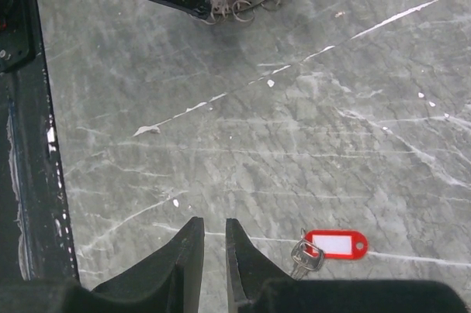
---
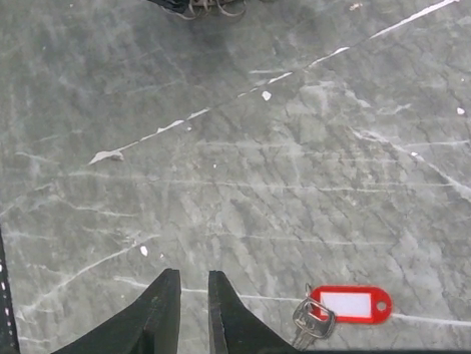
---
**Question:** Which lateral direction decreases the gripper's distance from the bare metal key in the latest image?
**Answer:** Right

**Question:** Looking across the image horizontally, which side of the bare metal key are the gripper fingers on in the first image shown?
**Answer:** Left

